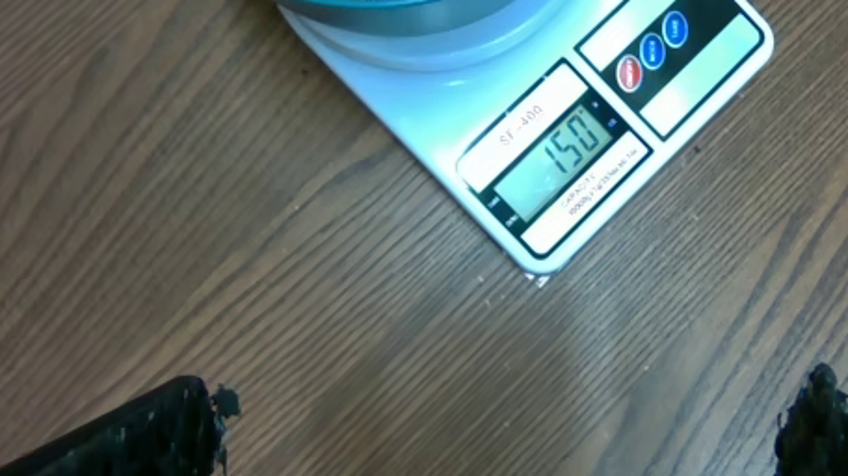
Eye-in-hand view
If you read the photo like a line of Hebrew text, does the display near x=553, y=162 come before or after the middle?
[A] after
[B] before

[B] before

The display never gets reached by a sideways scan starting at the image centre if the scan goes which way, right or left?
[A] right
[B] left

[B] left

